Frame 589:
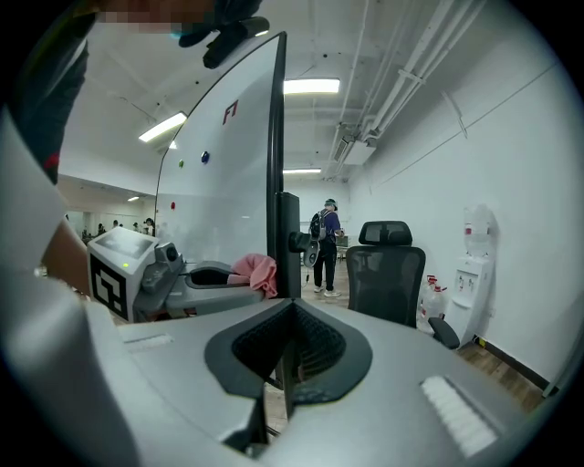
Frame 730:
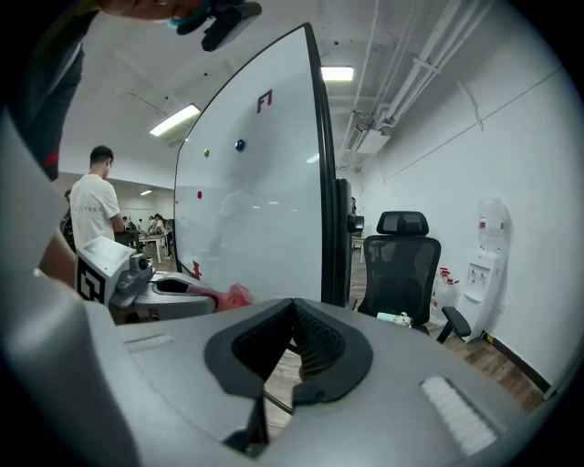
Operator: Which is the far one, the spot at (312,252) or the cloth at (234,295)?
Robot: The spot at (312,252).
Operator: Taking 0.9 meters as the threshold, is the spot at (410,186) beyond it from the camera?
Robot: Yes.
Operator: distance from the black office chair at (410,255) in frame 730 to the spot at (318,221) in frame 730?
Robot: 0.921 meters.
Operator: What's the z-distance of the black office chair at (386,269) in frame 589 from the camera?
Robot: 0.814 meters.
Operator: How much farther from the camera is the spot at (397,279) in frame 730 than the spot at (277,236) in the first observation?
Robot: 0.618 meters.
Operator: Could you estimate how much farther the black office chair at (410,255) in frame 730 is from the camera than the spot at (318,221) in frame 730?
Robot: 0.520 meters.
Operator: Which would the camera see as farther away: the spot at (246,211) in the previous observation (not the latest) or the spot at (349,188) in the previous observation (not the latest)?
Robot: The spot at (349,188) in the previous observation (not the latest).
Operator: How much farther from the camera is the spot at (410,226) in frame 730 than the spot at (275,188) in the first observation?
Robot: 0.627 meters.
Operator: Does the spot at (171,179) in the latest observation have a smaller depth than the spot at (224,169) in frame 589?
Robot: No.
